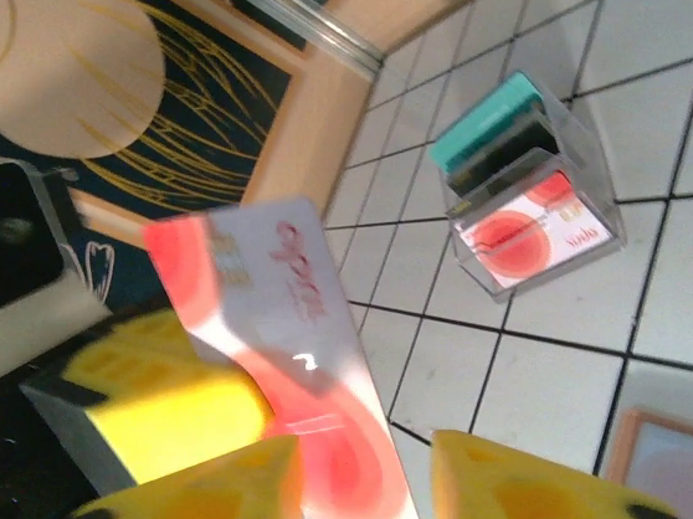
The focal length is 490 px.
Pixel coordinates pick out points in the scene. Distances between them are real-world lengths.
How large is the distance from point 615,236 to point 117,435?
11.83 inches

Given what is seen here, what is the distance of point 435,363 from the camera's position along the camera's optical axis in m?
0.414

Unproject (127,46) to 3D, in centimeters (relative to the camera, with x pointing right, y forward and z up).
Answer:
(-30.7, 69.8, 29.8)

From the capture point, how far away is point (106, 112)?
2.254ft

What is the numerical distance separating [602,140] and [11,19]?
709 mm

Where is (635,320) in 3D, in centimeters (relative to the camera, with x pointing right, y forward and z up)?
(16.9, 28.2, -3.6)

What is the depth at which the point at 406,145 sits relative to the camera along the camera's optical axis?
2.008 ft

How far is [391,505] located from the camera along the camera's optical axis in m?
0.104

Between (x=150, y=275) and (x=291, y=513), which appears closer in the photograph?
(x=291, y=513)

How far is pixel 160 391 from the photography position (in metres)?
0.113

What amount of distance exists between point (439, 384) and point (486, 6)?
444 millimetres

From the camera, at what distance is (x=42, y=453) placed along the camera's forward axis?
14.5 cm

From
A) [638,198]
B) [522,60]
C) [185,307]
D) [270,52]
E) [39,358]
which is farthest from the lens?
[270,52]

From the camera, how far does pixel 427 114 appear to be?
1.955 ft

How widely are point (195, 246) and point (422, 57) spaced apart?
2.119 ft

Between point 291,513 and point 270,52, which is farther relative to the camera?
point 270,52

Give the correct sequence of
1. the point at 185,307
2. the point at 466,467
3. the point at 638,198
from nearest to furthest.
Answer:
the point at 466,467 < the point at 185,307 < the point at 638,198

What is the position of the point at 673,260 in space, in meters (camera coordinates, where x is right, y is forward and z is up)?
(0.188, 0.277, 0.000)

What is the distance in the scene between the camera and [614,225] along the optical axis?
0.306 meters

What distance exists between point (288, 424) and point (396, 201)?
1.591 feet

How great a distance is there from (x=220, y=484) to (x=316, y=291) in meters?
0.040

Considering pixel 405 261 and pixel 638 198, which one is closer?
pixel 638 198

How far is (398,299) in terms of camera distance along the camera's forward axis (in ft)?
1.635
